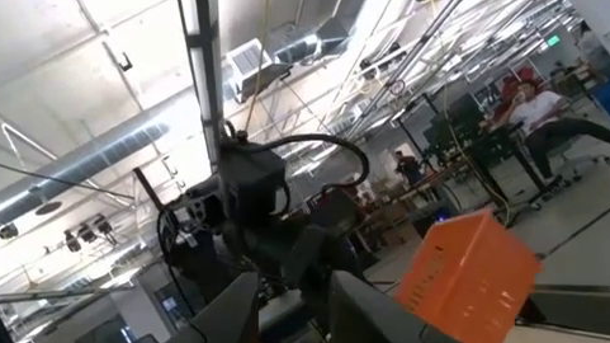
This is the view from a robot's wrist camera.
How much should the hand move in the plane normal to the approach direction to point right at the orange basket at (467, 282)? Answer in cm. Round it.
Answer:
13 centimeters to the right; 8 centimeters down.
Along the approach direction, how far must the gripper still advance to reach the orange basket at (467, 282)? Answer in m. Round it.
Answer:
0.15 meters.
